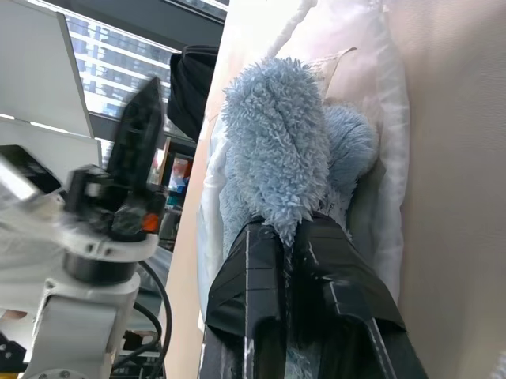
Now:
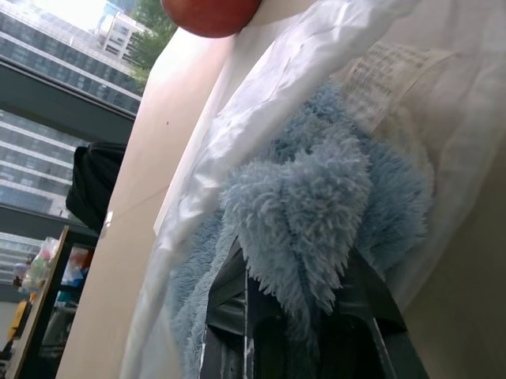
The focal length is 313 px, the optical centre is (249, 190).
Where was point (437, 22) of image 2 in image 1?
out of view
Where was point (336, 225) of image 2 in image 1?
moved
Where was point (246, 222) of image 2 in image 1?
moved
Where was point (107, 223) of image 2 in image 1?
[205, 126]
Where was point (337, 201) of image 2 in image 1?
moved
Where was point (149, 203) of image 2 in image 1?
hidden
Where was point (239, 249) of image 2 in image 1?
on the gripper
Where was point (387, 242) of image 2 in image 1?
moved
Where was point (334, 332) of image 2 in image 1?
on the gripper
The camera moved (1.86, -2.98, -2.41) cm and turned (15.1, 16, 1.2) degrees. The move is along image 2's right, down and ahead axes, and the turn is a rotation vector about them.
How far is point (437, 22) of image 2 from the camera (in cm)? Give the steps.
Same point in image 1: out of view, so can't triangulate
Depth by eye ≈ 9.8 cm
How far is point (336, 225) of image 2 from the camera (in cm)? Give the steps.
Same point in image 1: it moved, so can't triangulate
Depth by eye ≈ 6.2 cm
